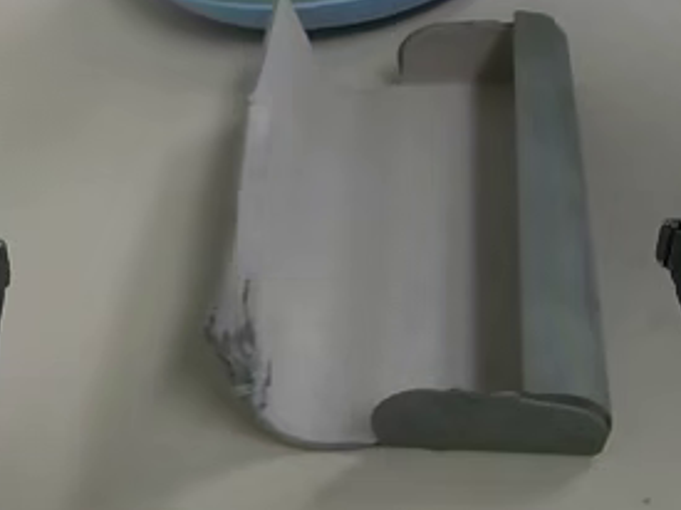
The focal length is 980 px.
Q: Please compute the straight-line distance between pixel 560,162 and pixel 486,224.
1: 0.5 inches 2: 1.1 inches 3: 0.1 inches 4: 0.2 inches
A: 2
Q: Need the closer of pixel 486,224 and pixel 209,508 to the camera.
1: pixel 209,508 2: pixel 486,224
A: 1
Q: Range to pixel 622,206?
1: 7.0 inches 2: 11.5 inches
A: 2
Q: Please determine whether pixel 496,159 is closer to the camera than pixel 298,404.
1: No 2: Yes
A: 1
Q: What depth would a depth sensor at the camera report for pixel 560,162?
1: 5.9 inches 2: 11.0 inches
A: 2
